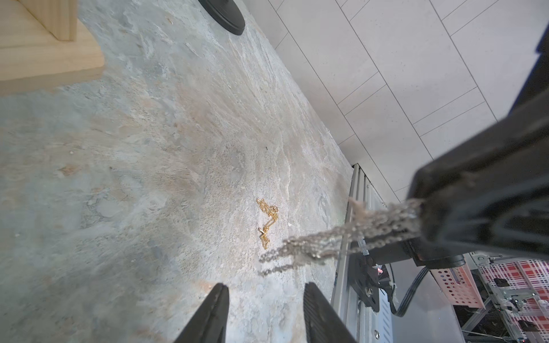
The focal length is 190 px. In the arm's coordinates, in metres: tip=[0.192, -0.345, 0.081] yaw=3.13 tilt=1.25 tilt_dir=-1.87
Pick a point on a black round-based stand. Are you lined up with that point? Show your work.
Black round-based stand: pixel (224, 11)
Spot straight below the gripper: (200, 306)
Error right in the picture ≈ -0.068 m (as if seen from straight overhead; perspective puts the point's pixel right of the landing spot)
Error up in the picture ≈ 0.428 m
Picture right, in the arm's axes = (cos(yaw), sin(yaw)) = (cos(3.13), sin(3.13)) = (-1.000, 0.012)
Picture up, in the arm's axes = (-sin(yaw), cos(yaw)) = (-0.012, -1.000)
Move = error right × picture right + error up × picture up = -0.068 × (-1.000, 0.012) + 0.428 × (-0.012, -1.000) = (0.063, -0.429) m
New position = tip + move = (0.192, -0.345) + (0.063, -0.429) = (0.255, -0.774) m
Distance to move = √(0.063² + (-0.429)²) = 0.434 m
Lined up (within 0.02 m)? 0.434 ≥ 0.02, so no
